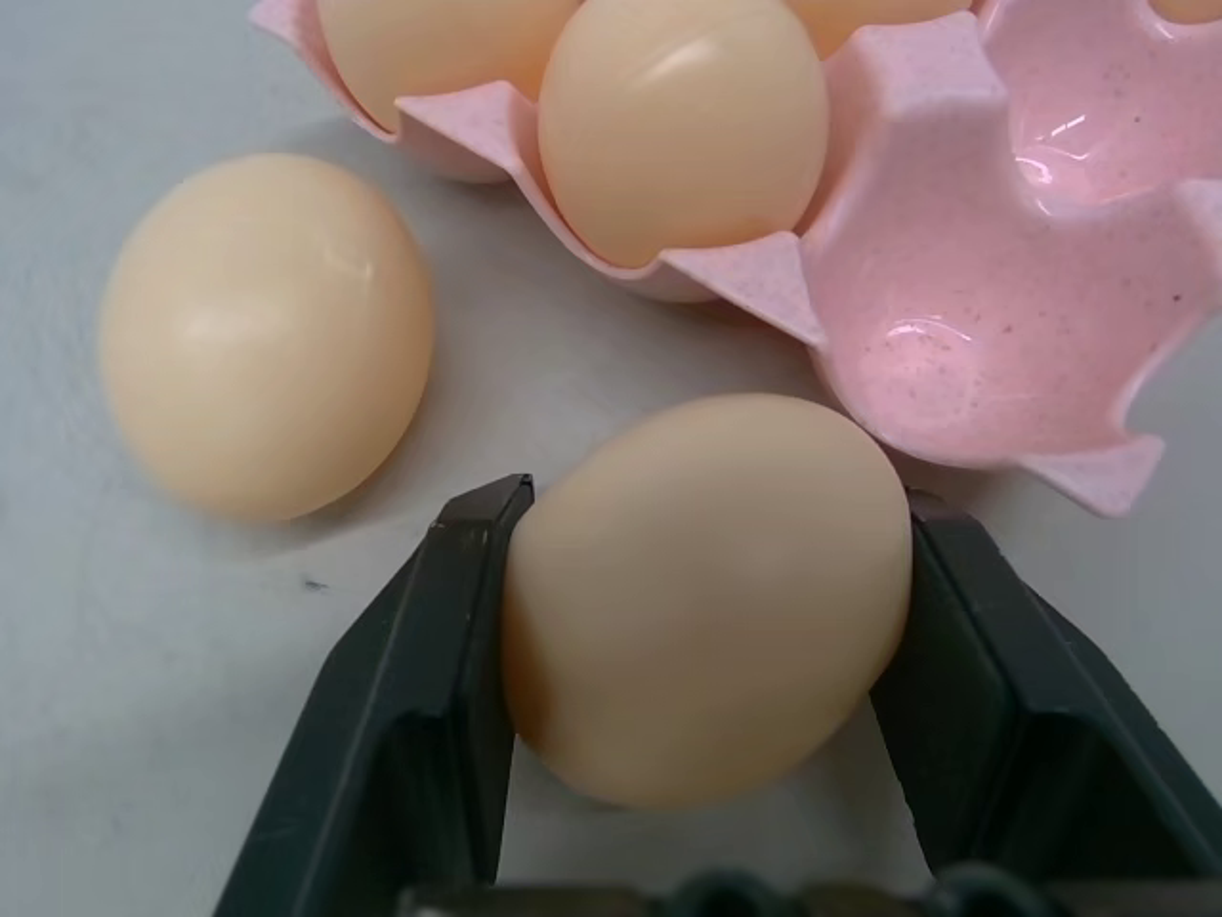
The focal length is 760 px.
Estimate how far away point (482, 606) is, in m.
0.07
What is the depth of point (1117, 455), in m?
0.07
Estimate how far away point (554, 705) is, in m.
0.07
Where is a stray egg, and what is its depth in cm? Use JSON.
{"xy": [707, 583], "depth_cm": 7.1}
